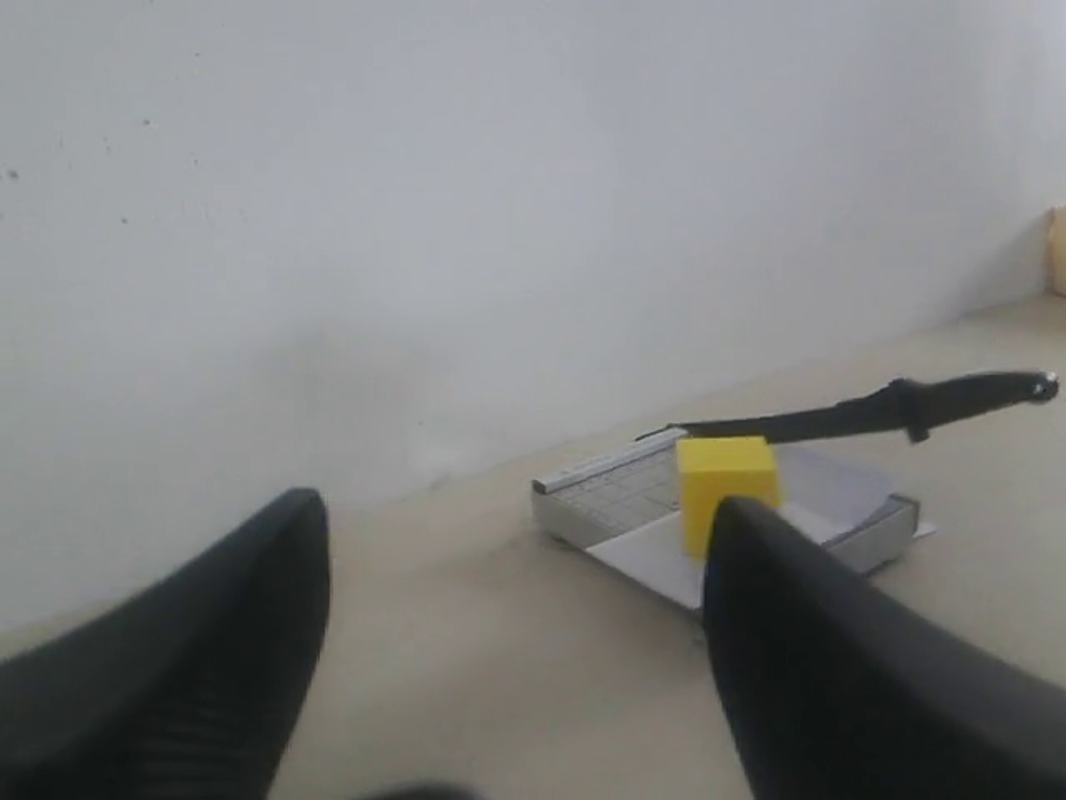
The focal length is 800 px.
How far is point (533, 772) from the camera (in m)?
0.418
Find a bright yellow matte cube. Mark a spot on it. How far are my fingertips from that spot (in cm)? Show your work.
Where the fingertips would meet: pixel (519, 551), depth ≈ 12.1 cm
Bright yellow matte cube: pixel (717, 467), depth ≈ 52.1 cm
Ahead = object depth - fingertip depth = 52.1 - 12.1 = 40.0 cm
Right of the fingertips ≈ 12.7 cm
Down from the fingertips ≈ 3.9 cm
Distance = √(ahead² + right² + down²) = √(40.0² + 12.7² + 3.9²) = 42.1 cm
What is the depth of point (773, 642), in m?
0.096
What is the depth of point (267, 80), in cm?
62.2
